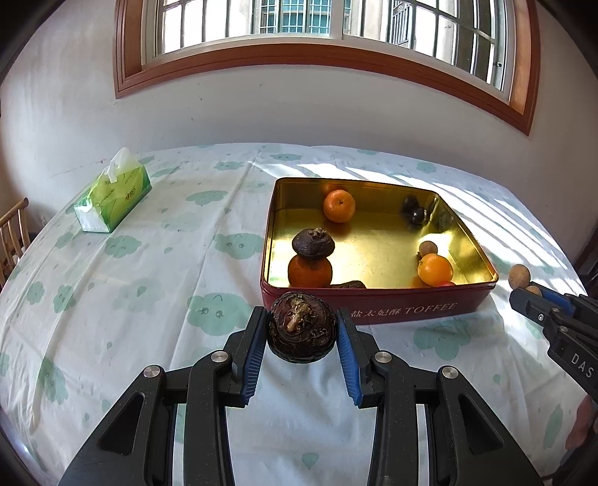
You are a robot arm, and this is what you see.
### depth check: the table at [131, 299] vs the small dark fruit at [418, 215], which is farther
the small dark fruit

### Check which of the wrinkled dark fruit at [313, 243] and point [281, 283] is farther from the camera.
point [281, 283]

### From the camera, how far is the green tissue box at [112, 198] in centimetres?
approx. 26.3 cm

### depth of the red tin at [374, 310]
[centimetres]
approx. 17.6 cm

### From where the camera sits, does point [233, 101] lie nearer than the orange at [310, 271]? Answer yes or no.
no

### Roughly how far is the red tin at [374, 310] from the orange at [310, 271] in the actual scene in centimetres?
approx. 6.3 cm

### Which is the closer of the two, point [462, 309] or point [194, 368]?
point [194, 368]

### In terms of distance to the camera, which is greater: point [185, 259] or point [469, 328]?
point [185, 259]

